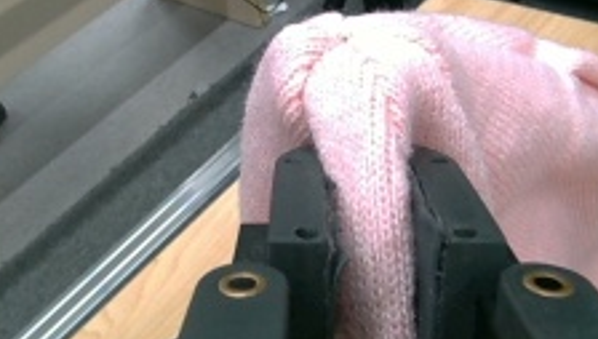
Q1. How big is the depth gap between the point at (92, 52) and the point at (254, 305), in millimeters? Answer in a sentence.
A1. Depth difference is 1798 mm.

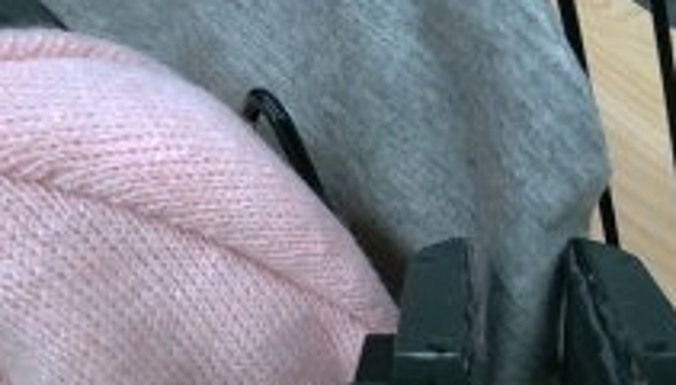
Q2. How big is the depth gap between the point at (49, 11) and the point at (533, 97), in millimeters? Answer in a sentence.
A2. Depth difference is 91 mm.

